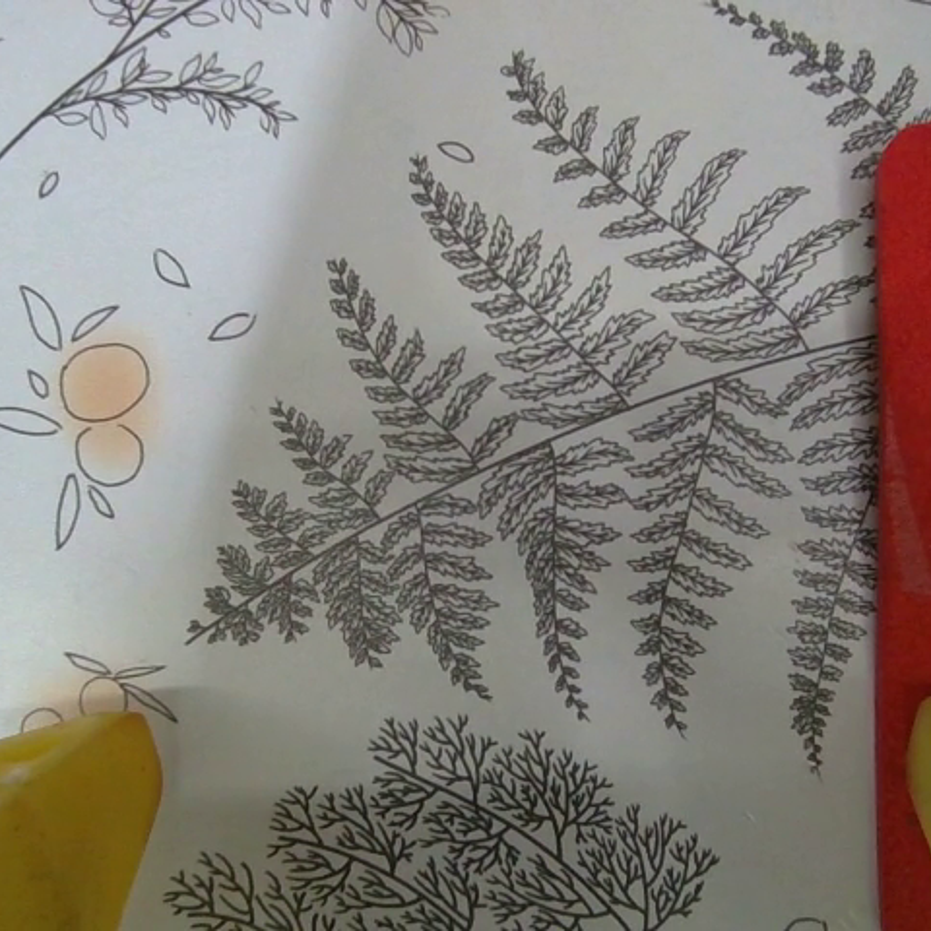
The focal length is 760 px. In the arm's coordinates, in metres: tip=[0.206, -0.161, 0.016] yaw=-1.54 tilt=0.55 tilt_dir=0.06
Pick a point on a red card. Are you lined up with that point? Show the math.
Red card: at (930, 173)
Spot straight below the gripper: (531, 734)
Error right in the picture ≈ 0.053 m
Error up in the picture ≈ 0.072 m
Picture right, in the arm's axes = (cos(yaw), sin(yaw)) = (cos(-1.54), sin(-1.54)) = (0.031, -1.000)
Picture up, in the arm's axes = (-sin(yaw), cos(yaw)) = (1.000, 0.031)
Move = error right × picture right + error up × picture up = 0.053 × (0.031, -1.000) + 0.072 × (1.000, 0.031) = (0.074, -0.051) m
New position = tip + move = (0.206, -0.161) + (0.074, -0.051) = (0.280, -0.212) m
Length of the move = √(0.074² + (-0.051)²) = 0.090 m
Lined up (within 0.02 m)? 0.090 ≥ 0.02, so no
